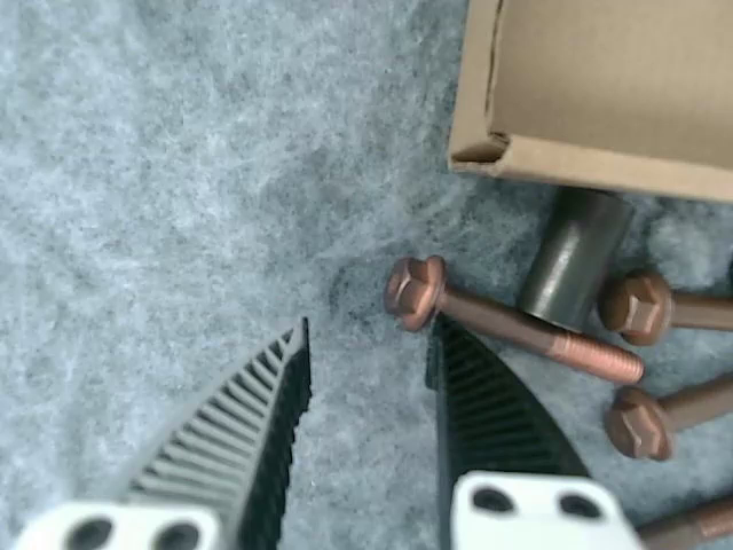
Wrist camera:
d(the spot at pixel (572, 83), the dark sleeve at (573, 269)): 4.6 centimetres
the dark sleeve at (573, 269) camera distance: 12.5 centimetres
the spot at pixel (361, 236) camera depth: 13.4 centimetres
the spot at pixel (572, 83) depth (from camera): 12.9 centimetres
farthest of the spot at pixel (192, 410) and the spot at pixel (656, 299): The spot at pixel (656, 299)
